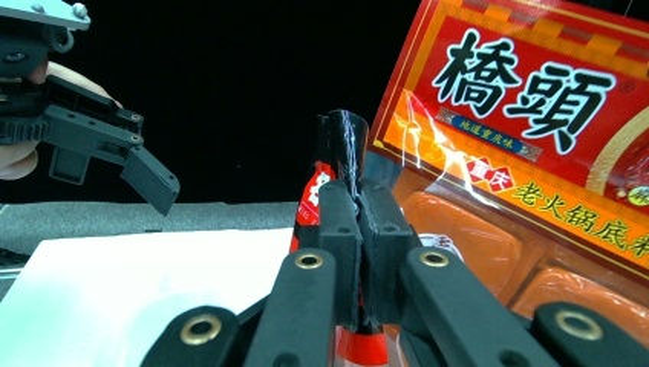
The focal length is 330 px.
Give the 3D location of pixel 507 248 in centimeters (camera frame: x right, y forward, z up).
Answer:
(8.5, 15.3, -3.0)

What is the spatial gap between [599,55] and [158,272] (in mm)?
336

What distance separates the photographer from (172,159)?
1.113m

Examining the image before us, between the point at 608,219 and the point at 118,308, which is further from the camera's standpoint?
the point at 118,308

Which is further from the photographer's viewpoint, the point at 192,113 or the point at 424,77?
the point at 192,113

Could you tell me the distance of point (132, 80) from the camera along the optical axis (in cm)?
94.7

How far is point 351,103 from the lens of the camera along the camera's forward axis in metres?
1.132

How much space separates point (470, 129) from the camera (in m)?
0.157

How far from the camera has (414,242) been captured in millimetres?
81

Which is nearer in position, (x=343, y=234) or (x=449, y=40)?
(x=343, y=234)

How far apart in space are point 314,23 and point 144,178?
900mm

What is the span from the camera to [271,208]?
4.283 ft

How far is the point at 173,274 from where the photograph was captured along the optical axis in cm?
30.2

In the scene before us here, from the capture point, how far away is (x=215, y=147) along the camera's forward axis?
1.121 m

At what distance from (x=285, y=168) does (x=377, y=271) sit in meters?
1.156

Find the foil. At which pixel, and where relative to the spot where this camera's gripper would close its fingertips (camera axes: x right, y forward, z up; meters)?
(342, 164), offset (-0.002, 0.008, 0.016)

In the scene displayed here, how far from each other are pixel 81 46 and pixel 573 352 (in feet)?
3.734

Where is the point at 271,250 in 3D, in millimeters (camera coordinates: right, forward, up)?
(-53, 344, -68)
